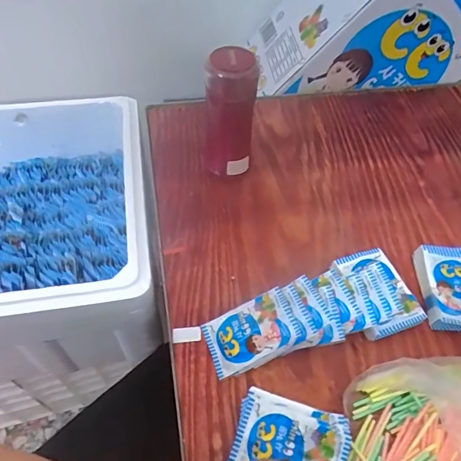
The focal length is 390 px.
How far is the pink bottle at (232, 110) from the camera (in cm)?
53.7
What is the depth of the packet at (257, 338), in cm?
43.6
